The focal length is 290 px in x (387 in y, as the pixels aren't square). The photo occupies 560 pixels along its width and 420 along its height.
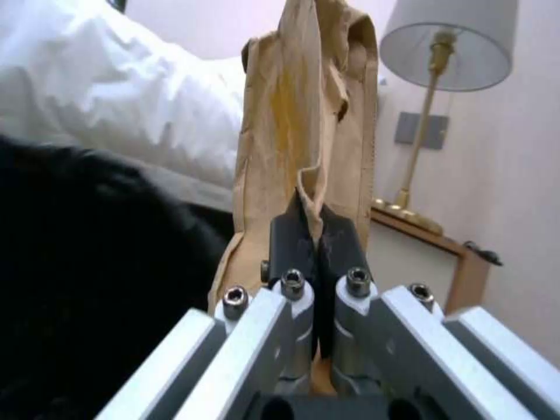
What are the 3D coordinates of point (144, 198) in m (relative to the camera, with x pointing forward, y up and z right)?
(0.223, 0.007, -0.107)

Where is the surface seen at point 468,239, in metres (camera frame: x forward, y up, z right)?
(0.912, -0.070, 0.604)

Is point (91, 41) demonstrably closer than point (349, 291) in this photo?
No

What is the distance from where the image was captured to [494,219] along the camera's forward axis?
0.873m

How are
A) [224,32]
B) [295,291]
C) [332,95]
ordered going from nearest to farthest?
1. [295,291]
2. [332,95]
3. [224,32]

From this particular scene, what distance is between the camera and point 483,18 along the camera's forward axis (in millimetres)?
649

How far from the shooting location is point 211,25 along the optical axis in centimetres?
152.6

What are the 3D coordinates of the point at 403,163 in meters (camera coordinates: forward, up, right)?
(1.084, 0.134, 0.467)

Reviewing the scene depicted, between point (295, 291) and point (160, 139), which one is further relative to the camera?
point (160, 139)

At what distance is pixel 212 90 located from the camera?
0.627m

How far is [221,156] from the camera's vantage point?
629 millimetres

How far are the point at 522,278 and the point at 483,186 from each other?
229 millimetres

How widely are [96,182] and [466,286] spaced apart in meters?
0.688

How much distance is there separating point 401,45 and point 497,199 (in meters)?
0.467

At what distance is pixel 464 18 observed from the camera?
0.652 m

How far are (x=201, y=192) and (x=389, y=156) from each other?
801mm

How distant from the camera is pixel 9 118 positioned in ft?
1.251

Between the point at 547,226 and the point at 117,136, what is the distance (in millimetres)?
1074

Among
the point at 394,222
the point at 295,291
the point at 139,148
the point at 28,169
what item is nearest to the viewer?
the point at 295,291

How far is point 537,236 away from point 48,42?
1.151 m

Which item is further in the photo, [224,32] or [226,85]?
[224,32]

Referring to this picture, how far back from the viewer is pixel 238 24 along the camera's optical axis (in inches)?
57.22

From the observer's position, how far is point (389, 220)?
0.675 meters
